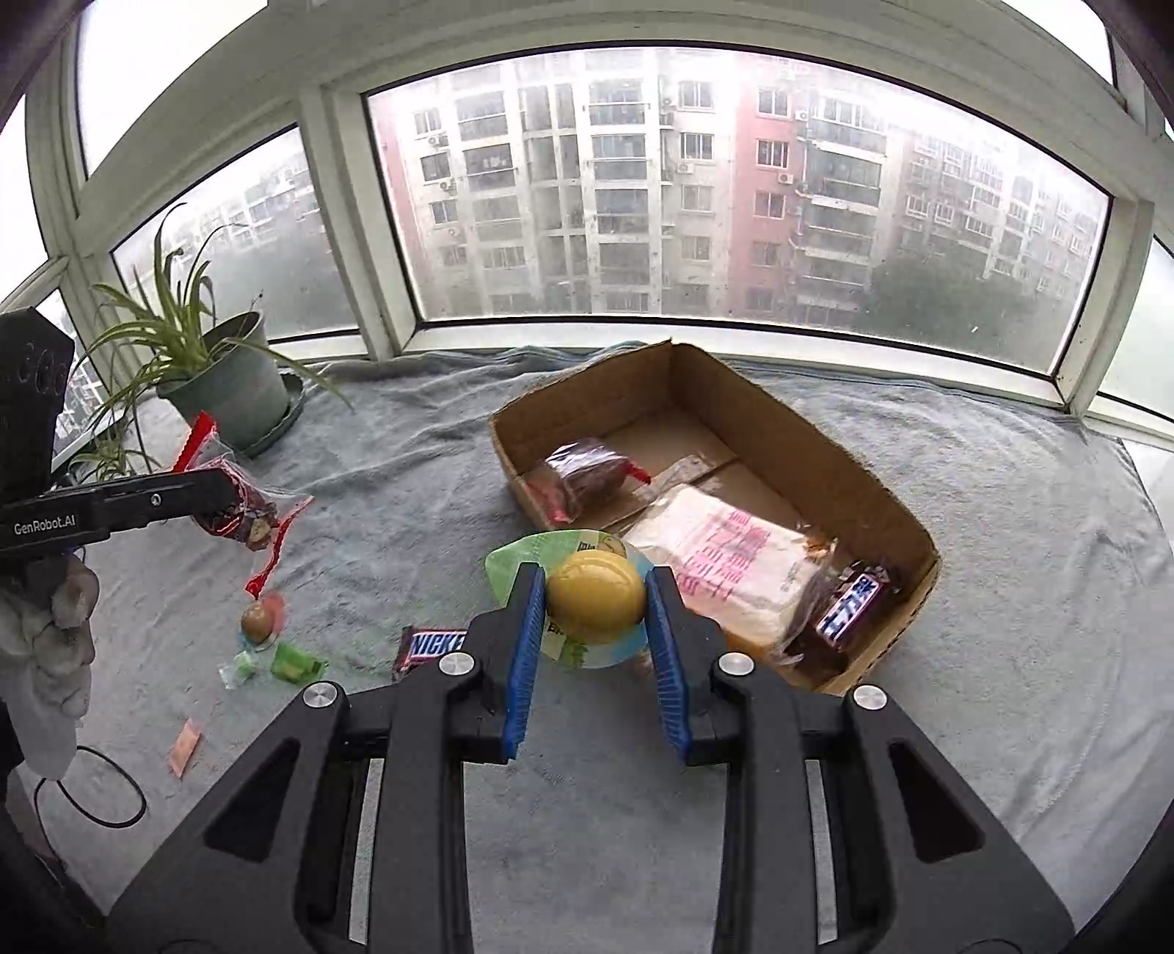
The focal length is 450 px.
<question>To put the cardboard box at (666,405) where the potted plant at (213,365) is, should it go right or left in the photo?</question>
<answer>left</answer>
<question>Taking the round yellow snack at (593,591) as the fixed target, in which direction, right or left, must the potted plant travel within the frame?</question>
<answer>right</answer>
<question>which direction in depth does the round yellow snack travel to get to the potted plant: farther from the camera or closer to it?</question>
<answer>farther</answer>
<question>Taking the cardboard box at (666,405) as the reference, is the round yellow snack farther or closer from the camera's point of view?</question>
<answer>closer</answer>
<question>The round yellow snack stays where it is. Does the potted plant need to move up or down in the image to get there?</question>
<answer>down</answer>
